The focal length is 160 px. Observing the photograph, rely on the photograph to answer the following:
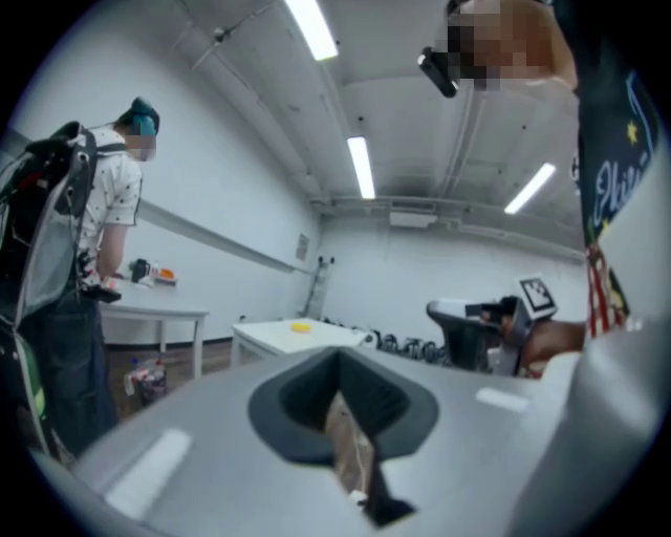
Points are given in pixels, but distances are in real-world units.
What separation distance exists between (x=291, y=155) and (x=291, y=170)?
1.200ft

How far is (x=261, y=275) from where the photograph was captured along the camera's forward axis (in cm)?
267.0

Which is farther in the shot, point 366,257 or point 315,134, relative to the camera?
point 366,257

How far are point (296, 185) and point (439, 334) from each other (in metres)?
4.331

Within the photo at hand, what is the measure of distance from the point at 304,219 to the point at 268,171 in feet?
4.450

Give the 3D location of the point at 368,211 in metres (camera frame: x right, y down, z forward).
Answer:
(0.816, -1.437, 3.829)

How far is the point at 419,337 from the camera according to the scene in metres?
2.956

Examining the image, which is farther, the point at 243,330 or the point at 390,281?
the point at 390,281

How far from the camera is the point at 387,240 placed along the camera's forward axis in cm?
369.5

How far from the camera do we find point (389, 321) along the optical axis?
3.241m

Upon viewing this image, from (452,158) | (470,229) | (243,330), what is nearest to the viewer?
(243,330)

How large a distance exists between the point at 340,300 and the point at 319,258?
47.31 inches

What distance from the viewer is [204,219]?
1.539 metres

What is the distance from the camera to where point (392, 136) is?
1999 mm

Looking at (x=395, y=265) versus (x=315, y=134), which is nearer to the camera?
(x=315, y=134)

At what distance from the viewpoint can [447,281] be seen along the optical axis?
3.048 metres

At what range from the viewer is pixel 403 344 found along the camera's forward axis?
3024 millimetres

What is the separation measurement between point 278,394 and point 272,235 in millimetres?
2860

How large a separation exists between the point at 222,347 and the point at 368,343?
96.86 inches

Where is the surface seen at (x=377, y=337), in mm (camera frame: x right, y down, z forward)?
(839, 1391, 2983)

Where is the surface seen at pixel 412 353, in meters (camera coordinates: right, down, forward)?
(1.330, 1.499, 2.411)

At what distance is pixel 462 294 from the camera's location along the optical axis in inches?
112.84

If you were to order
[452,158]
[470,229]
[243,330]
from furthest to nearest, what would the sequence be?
[470,229] > [452,158] > [243,330]
